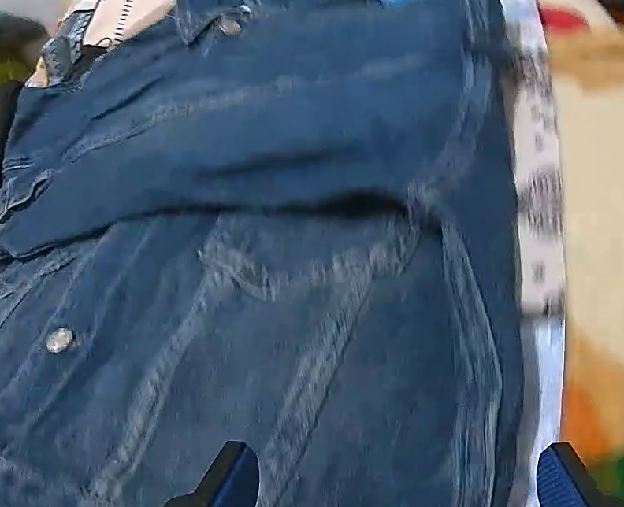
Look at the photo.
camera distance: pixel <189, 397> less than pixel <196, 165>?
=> Yep
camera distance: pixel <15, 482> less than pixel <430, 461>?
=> Nope
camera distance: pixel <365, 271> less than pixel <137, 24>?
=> Yep
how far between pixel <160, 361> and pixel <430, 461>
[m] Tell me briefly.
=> Pixel <430, 461> lies at a distance from pixel <160, 361> of about 0.125 m.
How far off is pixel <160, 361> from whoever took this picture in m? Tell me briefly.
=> In camera coordinates, pixel <160, 361> has a depth of 0.201 m.
